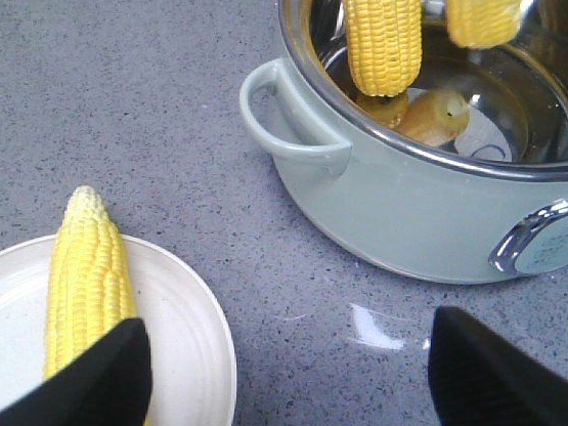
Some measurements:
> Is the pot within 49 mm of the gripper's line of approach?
no
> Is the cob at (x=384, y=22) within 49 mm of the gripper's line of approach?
no
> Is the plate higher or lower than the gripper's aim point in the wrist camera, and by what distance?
115 mm down
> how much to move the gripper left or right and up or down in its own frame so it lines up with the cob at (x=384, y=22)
63 mm right, 69 mm up
